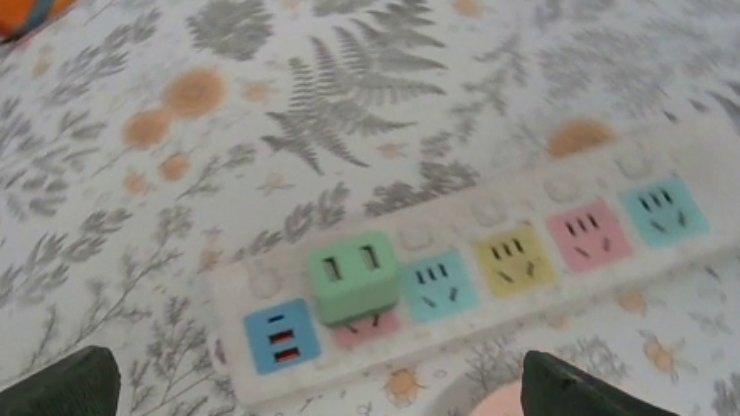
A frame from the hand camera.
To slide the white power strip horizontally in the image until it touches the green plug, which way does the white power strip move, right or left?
left
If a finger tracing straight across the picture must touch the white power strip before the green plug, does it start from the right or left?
right
